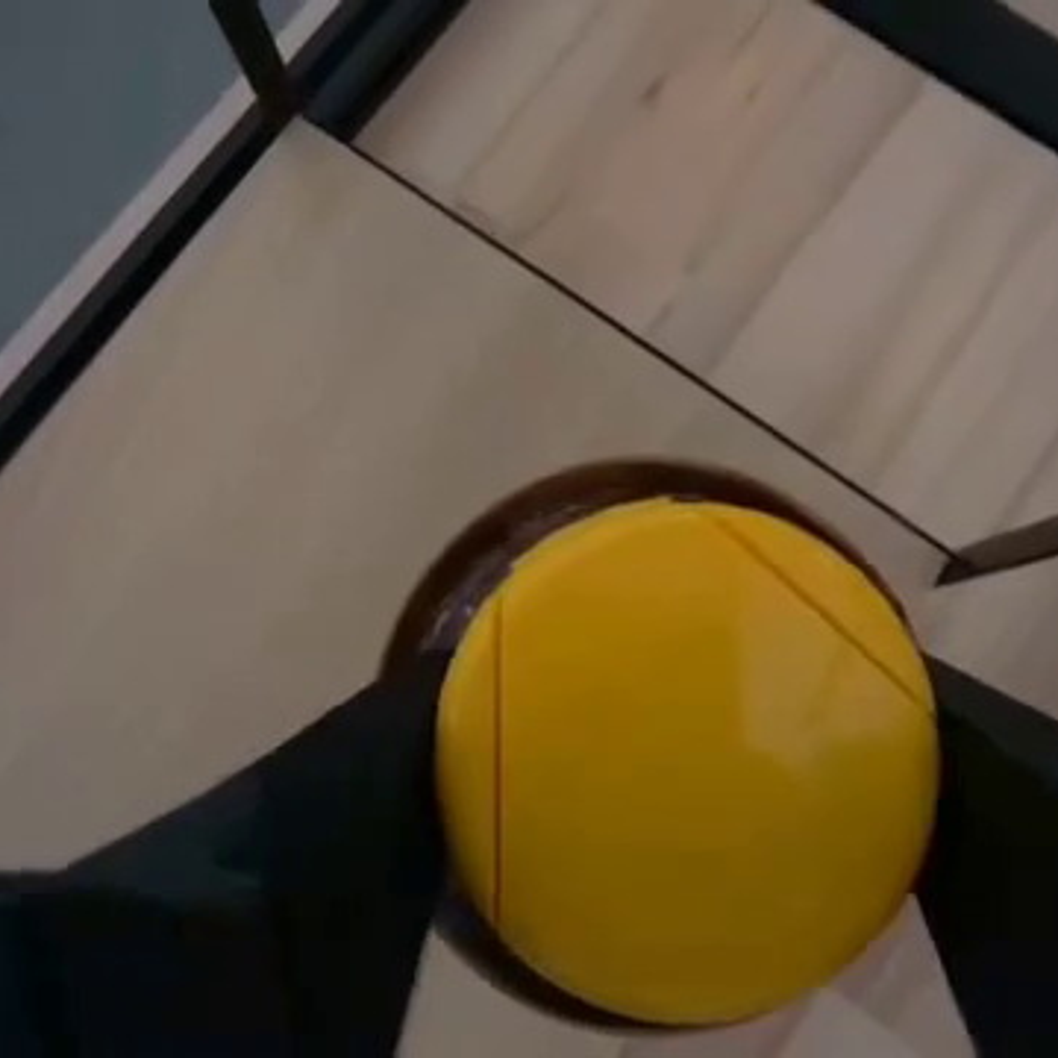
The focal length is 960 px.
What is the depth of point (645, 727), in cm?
8.2
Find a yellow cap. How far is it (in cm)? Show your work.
Location: (686, 750)
Edges: (439, 762), (936, 762)
Span in the image = 936 - 439 = 497 px
Real span ≈ 4.4 cm
Depth = focal length · real span / span in the image = 960 · 4.4 / 497 = 8.5 cm
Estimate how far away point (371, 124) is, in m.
0.288
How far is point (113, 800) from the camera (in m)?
0.212
